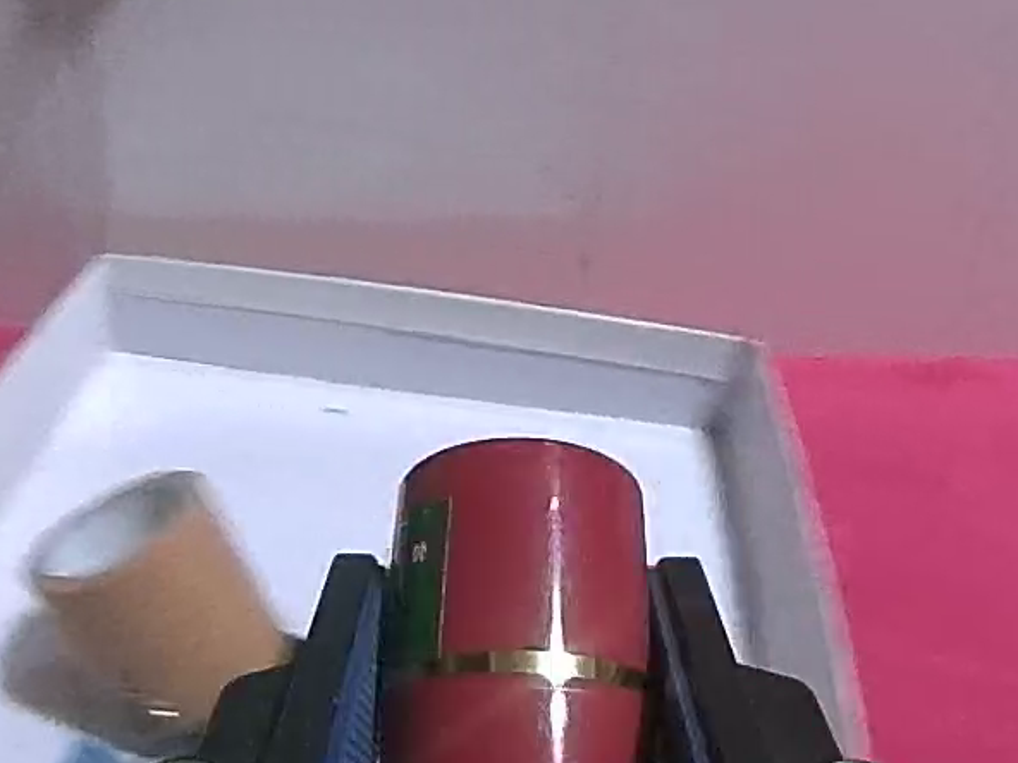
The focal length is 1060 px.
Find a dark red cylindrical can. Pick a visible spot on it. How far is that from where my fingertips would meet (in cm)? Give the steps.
Where the fingertips would meet: pixel (506, 618), depth ≈ 13.1 cm
Dark red cylindrical can: pixel (518, 576), depth ≈ 10.4 cm
Ahead = object depth - fingertip depth = 10.4 - 13.1 = -2.7 cm
Right of the fingertips ≈ 0.1 cm
Down from the fingertips ≈ -1.2 cm
Distance = √(ahead² + right² + down²) = √((-2.7)² + 0.1² + (-1.2)²) = 3.0 cm
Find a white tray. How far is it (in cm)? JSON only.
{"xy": [298, 389], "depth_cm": 39.6}
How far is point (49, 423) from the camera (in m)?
0.35
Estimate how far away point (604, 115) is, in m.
0.40
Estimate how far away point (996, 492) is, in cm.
38.5
